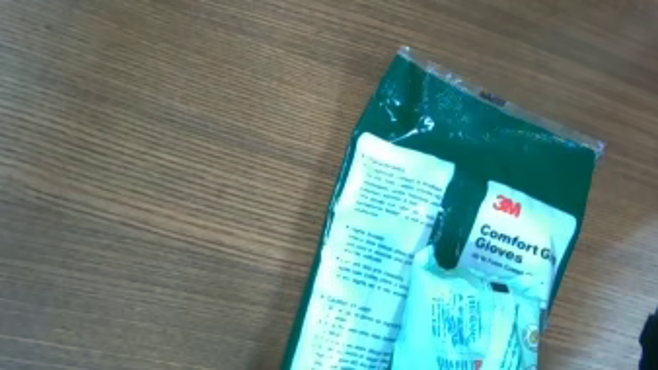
lateral correction for the package at (464, 178) = Right.
